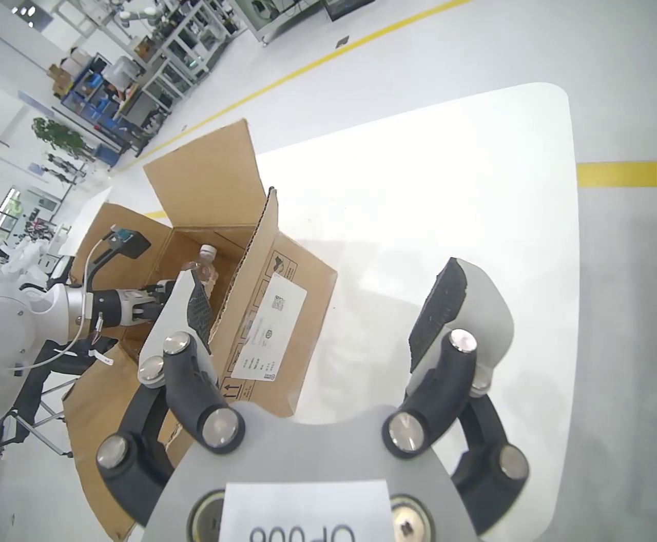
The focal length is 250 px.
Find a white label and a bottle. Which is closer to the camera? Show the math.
White label: pixel (263, 350), depth ≈ 29.1 cm
Bottle: pixel (206, 264), depth ≈ 46.7 cm
Comparison: 29.1 < 46.7
Answer: white label
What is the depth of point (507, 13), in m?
1.127
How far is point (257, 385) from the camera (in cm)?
29.1
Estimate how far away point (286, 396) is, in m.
0.332
